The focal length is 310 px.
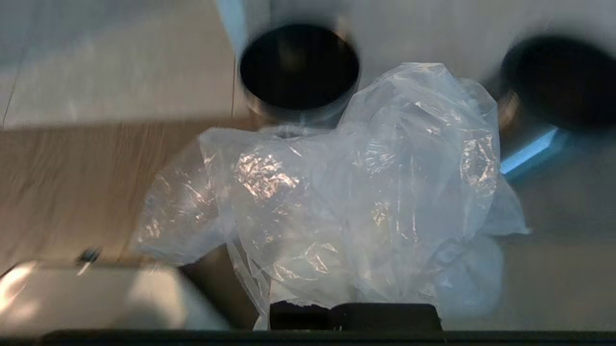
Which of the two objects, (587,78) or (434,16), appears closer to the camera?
(587,78)

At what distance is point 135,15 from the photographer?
93.1 cm

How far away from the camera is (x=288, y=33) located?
1.807 feet

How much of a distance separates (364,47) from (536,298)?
75.1cm

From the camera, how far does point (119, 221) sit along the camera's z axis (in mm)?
737

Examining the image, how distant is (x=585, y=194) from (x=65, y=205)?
1279 mm

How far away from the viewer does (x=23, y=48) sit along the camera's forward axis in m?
0.902

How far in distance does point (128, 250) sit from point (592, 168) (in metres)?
1.156

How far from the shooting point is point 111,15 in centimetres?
93.4

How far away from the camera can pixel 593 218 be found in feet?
2.431

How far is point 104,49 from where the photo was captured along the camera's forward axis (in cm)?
89.4

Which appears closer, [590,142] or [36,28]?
[590,142]

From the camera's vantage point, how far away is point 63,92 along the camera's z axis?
0.852 meters

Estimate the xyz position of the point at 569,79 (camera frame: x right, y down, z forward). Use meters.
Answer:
(0.465, -0.172, 0.548)

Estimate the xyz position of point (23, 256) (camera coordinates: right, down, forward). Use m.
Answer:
(-0.659, 0.187, 0.715)

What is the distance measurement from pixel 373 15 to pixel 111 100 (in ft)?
2.559
